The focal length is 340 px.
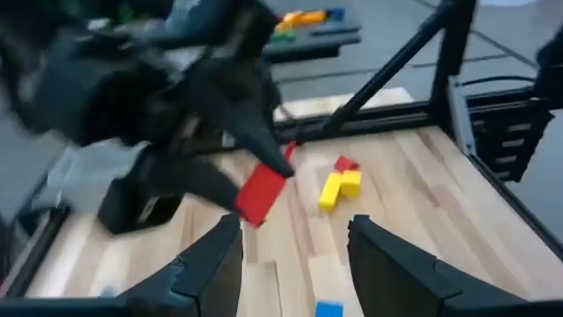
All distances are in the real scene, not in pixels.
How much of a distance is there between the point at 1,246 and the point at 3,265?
11.1 cm

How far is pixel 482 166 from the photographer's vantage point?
1.937 ft

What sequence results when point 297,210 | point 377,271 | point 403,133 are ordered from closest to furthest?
point 377,271, point 297,210, point 403,133

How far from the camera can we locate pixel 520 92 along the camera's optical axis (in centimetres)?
72.2

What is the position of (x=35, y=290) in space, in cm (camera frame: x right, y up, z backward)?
(-35.4, -19.0, -45.5)

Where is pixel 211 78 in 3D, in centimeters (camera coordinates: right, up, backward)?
(-4.2, 4.8, -20.1)

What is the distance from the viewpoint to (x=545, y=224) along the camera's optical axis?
1.579 feet

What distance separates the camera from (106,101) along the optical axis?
0.181 meters

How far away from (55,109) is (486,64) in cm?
329.7

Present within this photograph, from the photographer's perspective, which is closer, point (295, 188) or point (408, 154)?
point (295, 188)

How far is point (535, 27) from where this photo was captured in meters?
3.255

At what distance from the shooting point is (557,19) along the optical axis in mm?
3362

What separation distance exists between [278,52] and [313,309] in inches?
32.73

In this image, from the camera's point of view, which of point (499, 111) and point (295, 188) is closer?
point (295, 188)

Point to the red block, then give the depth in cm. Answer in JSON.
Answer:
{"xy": [262, 193], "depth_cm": 19.8}

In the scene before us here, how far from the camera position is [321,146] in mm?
682

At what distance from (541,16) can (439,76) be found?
3839mm

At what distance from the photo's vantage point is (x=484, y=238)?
0.472 metres
